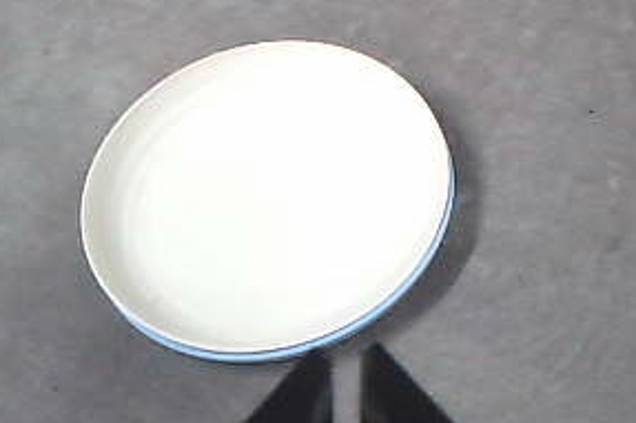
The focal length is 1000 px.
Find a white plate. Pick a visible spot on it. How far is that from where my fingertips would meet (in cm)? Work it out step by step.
Where the fingertips would meet: pixel (349, 380), depth: about 12.3 cm
White plate: pixel (267, 198), depth: about 55.1 cm
Ahead = object depth - fingertip depth = 55.1 - 12.3 = 42.8 cm
Right of the fingertips: about -4.2 cm
Down from the fingertips: about 0.2 cm
Total distance = sqrt(ahead^2 + right^2 + down^2) = sqrt(42.8^2 + (-4.2)^2 + 0.2^2) = 43.0 cm
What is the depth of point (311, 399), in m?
0.106
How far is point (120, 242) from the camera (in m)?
0.550
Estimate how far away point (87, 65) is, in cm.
67.3
